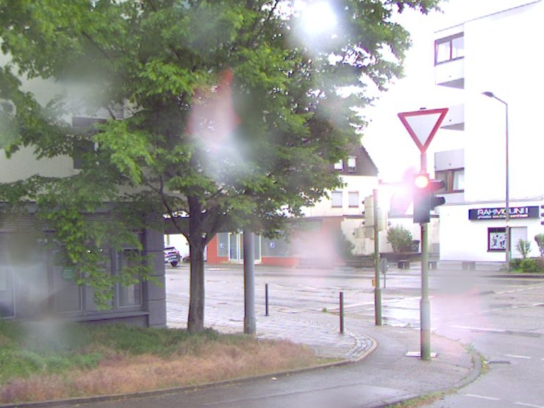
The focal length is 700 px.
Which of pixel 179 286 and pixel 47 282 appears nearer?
pixel 179 286

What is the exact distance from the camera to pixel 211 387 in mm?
8212

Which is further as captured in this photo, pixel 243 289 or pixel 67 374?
pixel 243 289

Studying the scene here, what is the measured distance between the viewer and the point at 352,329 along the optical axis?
16509 millimetres

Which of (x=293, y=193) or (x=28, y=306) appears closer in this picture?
(x=293, y=193)

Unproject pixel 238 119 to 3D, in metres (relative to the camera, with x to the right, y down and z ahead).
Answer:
(-0.50, -1.17, 10.33)

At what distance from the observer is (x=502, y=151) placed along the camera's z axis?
46438mm

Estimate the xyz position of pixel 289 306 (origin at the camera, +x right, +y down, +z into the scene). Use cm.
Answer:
(53, 318, 2298)

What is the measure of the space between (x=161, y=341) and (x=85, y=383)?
279cm

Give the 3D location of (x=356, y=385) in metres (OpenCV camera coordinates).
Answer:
(0.97, 2.08, 8.52)

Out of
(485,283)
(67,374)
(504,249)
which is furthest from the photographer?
(504,249)

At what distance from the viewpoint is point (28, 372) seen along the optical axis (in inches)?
262

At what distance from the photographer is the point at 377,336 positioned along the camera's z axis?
15.1m

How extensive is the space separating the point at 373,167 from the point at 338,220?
29.9 ft

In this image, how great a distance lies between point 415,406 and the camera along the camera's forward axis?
8.18 m

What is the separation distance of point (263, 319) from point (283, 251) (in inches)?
1340

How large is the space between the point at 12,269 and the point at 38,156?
213 cm

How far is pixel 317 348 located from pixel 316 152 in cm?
345

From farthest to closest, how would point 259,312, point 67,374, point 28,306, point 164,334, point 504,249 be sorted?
point 504,249 → point 259,312 → point 28,306 → point 164,334 → point 67,374

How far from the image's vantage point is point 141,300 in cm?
1444

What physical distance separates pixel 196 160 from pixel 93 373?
3.10m

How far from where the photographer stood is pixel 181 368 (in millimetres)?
8309

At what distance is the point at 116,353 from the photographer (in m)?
8.74
